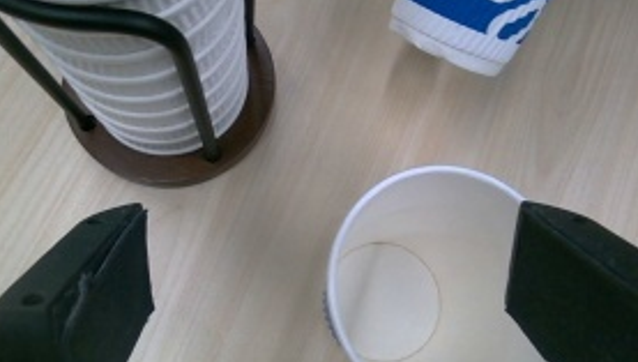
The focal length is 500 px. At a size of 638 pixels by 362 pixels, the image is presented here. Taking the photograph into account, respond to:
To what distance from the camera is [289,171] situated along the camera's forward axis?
257 millimetres

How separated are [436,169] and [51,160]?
18.8cm

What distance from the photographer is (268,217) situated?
0.817 ft

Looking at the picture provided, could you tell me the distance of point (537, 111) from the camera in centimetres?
28.6

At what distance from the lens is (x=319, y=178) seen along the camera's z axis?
25.8 centimetres

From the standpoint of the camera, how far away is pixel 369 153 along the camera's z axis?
0.266 meters

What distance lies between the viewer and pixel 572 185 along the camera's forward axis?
276 mm

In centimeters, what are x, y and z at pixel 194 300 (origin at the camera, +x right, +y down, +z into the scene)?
(-6.0, 5.7, 23.3)

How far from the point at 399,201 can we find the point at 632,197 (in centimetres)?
16.3

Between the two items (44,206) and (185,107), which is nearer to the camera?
(185,107)

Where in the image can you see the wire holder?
(173,155)

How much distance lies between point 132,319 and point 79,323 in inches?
0.81

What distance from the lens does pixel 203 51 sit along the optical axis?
0.566 ft

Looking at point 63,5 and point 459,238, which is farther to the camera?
point 459,238

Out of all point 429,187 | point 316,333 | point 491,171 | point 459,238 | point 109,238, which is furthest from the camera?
point 491,171

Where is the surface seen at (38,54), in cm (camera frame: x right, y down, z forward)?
(-14.6, -6.6, 25.1)

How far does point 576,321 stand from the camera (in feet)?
0.270

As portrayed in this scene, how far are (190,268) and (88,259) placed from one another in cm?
16.9
